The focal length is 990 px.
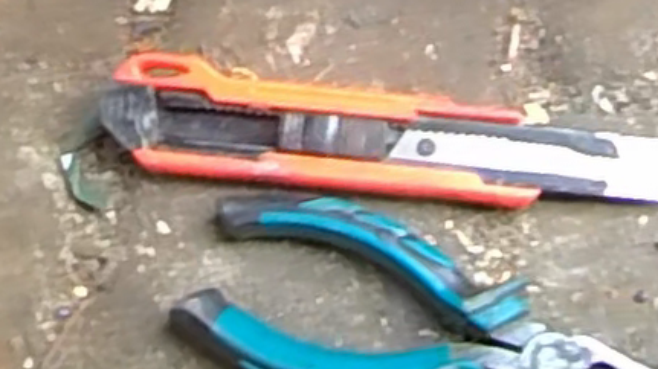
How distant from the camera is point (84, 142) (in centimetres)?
32.2

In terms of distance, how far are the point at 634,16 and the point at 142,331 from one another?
185 millimetres

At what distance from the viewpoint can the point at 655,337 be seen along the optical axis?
0.934 feet

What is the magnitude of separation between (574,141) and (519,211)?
0.027 m

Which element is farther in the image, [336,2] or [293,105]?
[336,2]

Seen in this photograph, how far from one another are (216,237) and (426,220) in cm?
6.5

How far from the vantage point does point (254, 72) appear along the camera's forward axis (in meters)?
0.326

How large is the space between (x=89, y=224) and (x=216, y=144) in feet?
0.160

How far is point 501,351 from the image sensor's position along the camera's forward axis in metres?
0.273

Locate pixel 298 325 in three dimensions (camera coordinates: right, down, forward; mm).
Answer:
(-9, 42, 297)

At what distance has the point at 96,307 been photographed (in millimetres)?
305

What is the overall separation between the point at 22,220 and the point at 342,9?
4.81 inches

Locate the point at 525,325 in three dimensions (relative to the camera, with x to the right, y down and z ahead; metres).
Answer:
(0.056, 0.040, 0.277)

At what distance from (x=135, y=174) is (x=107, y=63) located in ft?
0.132

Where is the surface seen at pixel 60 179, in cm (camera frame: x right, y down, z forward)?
(-8.4, -0.2, 31.8)

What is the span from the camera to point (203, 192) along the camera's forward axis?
1.025 ft

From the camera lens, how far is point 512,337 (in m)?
0.275

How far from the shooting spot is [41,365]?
30.1 centimetres

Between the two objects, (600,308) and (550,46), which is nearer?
(600,308)

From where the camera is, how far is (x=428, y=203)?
305 millimetres

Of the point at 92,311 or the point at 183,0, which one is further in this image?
the point at 183,0
